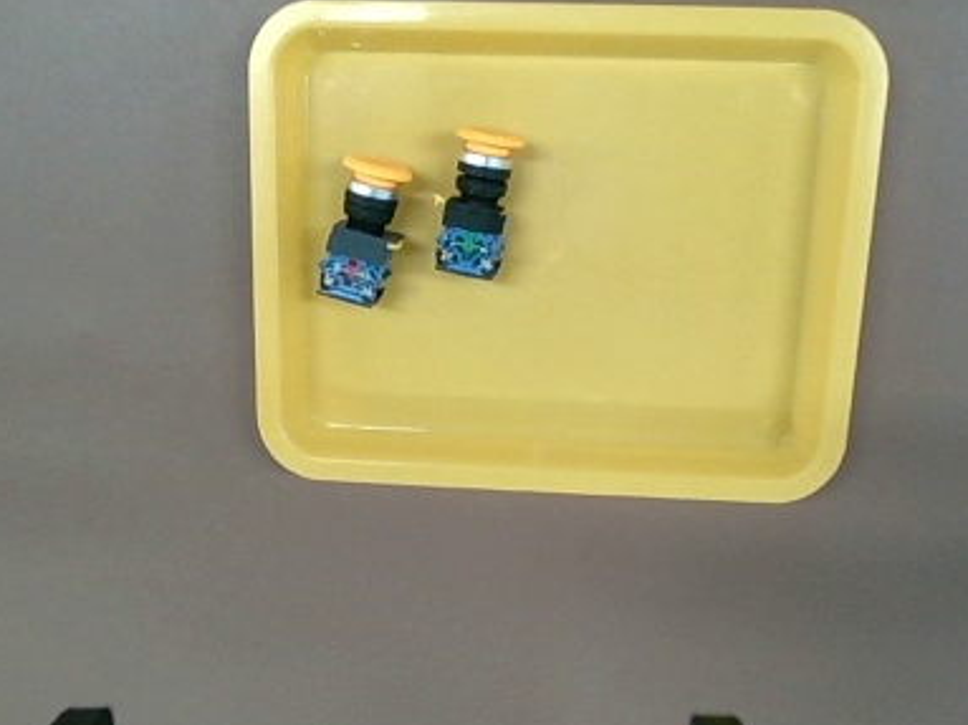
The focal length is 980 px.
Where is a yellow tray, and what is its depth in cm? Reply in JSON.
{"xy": [660, 339], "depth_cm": 56.6}
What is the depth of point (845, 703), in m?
0.608
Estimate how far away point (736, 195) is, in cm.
54.4
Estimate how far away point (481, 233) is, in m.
0.529
